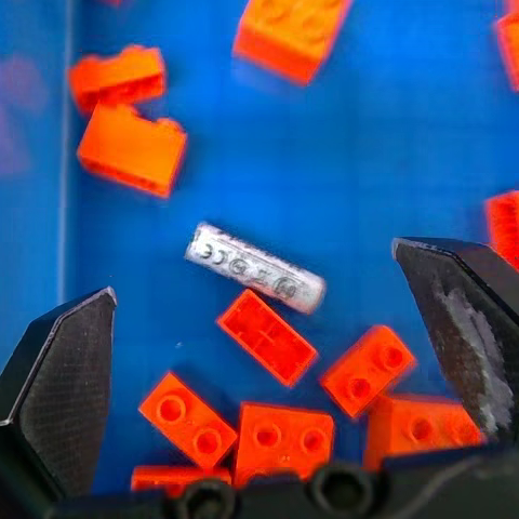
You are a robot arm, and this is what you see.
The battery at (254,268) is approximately 0.013 metres in width.
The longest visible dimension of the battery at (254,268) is 0.048 metres.
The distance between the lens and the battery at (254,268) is 0.143 metres.
